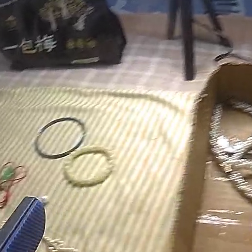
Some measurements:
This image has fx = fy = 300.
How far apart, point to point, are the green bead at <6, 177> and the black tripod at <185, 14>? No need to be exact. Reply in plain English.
~334 mm
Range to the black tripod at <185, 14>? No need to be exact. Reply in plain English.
407 mm.
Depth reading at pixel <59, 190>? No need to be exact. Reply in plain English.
328 mm from the camera.
